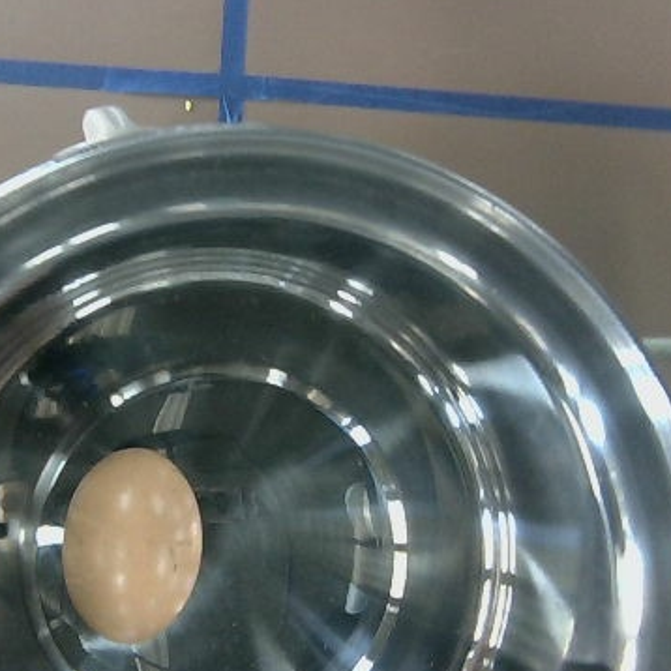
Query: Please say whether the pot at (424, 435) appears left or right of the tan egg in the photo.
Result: Right.
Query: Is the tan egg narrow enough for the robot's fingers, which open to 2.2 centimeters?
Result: No.
